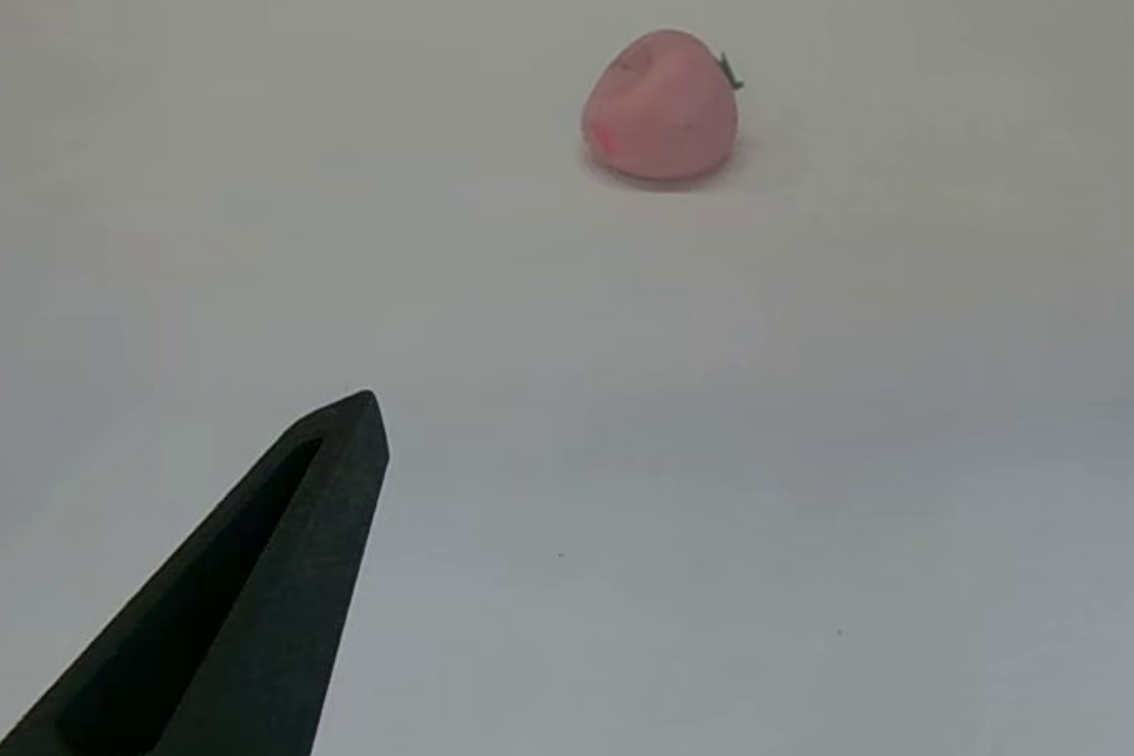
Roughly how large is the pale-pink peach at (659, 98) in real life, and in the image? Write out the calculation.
Actual size ~ 5.7 cm
Opposite edges: (659, 30), (659, 179)
Size in pixels = 179 - 30 = 149 px
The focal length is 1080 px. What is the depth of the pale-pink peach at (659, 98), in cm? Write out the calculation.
Distance from the camera = focal length * actual size / size in pixels = 1080 * 5.7 / 149 = 41.3 cm
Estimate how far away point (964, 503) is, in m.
0.311
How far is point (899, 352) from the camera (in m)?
0.353
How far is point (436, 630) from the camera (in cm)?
27.7
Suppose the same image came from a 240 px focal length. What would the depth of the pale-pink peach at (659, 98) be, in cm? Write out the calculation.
Distance from the camera = focal length * actual size / size in pixels = 240 * 5.7 / 149 = 9.2 cm
